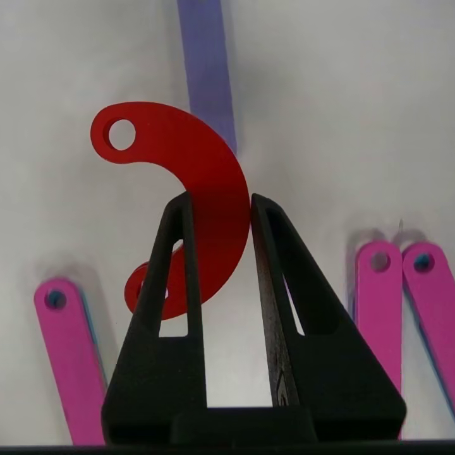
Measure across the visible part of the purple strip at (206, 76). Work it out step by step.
Real size ≈ 1.8 cm
Opposite edges: (186, 79), (229, 74)
Size in pixels = sqrt((229 - 186)^2 + (79 - 74)^2) = 43 px
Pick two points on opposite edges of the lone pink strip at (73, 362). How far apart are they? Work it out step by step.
Real size ≈ 2.2 cm
Opposite edges: (52, 368), (99, 355)
Size in pixels = sqrt((99 - 52)^2 + (368 - 355)^2) = 49 px
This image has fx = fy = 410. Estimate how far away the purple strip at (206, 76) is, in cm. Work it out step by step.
Distance = focal length * real size / size in pixels = 410 * 1.8 / 43 = 17.2 cm
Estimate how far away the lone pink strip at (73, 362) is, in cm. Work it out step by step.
Distance = focal length * real size / size in pixels = 410 * 2.2 / 49 = 18.4 cm
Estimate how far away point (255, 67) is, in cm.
17.9
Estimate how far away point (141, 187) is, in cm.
18.3
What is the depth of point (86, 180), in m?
0.183
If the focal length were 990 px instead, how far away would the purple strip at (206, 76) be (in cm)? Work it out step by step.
Distance = focal length * real size / size in pixels = 990 * 1.8 / 43 = 41.4 cm
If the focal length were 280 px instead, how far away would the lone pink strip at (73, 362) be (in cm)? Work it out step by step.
Distance = focal length * real size / size in pixels = 280 * 2.2 / 49 = 12.6 cm
